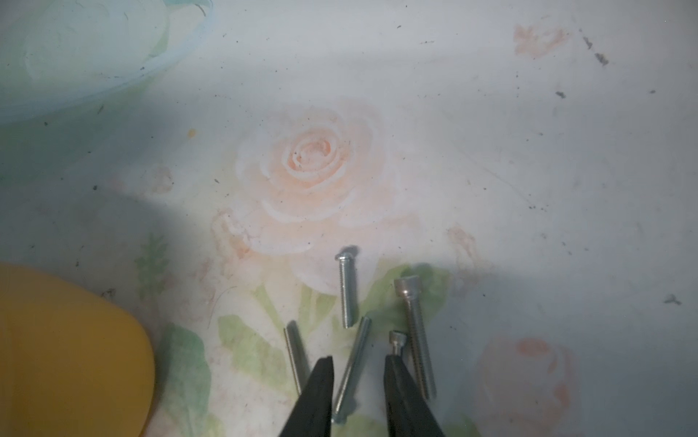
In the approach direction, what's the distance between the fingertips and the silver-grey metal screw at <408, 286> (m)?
0.031 m

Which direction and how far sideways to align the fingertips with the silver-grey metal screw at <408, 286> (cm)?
Right 2.6 cm

